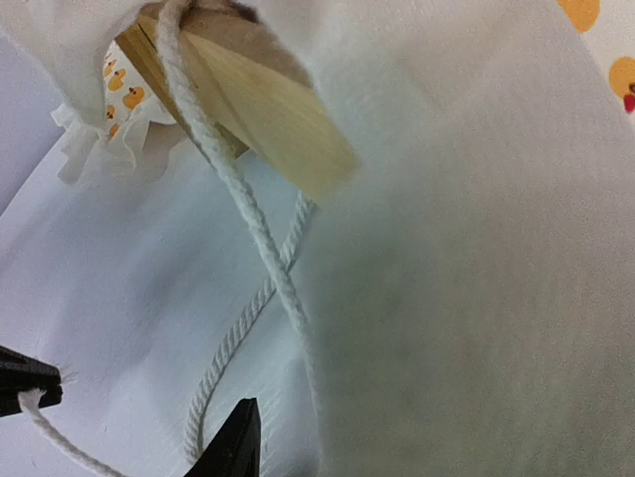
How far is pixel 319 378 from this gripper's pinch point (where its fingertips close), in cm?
3.0

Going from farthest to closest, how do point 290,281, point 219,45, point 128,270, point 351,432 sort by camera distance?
1. point 128,270
2. point 290,281
3. point 351,432
4. point 219,45

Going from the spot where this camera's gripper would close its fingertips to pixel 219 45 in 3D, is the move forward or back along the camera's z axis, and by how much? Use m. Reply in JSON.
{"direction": "back", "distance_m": 0.032}

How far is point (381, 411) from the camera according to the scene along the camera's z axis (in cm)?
11.1

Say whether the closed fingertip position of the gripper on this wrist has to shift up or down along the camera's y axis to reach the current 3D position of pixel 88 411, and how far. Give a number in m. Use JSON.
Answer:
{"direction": "down", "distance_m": 0.040}

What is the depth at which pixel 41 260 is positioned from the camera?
7.84 inches

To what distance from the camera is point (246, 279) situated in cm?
15.0

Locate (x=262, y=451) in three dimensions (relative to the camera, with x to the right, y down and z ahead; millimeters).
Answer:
(-19, 83, 115)

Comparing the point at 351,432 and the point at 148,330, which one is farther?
the point at 148,330

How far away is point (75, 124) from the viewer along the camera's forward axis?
199 millimetres

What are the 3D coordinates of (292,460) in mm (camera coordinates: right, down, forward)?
(-7, 84, 112)

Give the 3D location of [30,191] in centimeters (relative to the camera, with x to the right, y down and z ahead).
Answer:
(-26.8, -4.6, 24.8)

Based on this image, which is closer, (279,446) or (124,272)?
(279,446)

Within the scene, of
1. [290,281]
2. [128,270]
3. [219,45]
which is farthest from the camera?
[128,270]

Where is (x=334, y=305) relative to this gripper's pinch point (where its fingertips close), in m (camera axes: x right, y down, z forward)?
(0.010, -0.026, 0.041)

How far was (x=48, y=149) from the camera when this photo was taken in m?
0.273

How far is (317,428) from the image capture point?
11.5cm

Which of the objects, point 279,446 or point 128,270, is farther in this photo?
point 128,270

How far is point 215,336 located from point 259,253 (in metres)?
0.042

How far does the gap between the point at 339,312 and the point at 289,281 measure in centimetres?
2.6

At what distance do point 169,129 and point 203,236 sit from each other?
99 mm

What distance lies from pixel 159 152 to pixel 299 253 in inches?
5.05

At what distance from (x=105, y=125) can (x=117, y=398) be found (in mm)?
159

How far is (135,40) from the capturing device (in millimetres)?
101

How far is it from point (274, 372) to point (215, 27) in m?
0.120

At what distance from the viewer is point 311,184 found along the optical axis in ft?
0.303

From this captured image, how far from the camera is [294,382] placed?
0.125 meters
